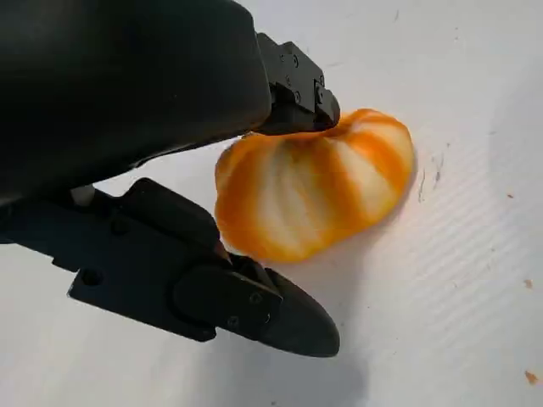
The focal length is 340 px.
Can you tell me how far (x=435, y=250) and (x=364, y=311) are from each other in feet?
0.138

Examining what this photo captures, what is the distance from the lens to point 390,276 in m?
0.152

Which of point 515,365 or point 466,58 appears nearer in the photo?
point 515,365

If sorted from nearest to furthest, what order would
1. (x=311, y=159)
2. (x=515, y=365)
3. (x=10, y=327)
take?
(x=515, y=365) → (x=311, y=159) → (x=10, y=327)

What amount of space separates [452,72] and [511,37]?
0.126ft

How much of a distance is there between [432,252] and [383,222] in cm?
2.8

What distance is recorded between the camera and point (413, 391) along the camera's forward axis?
4.90 inches

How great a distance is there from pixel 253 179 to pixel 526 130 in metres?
0.136

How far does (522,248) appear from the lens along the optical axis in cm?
13.3

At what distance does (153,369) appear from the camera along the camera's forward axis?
0.183 meters

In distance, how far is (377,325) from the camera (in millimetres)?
143

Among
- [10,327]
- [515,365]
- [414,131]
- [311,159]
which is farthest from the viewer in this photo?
[10,327]

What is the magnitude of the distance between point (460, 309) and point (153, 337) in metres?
0.162

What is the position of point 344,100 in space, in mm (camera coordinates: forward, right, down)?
(235, 48, -74)

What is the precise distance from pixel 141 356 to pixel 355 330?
12.5 centimetres

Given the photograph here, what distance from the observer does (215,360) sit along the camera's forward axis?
168mm

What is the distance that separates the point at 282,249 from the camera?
0.523 ft

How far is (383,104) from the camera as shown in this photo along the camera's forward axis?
0.708ft

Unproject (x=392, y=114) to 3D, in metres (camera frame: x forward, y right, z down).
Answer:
(0.207, 0.072, -0.056)

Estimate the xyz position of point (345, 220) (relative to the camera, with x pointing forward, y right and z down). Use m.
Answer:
(0.155, 0.032, 0.007)

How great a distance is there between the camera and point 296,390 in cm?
14.4

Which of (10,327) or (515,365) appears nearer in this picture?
(515,365)
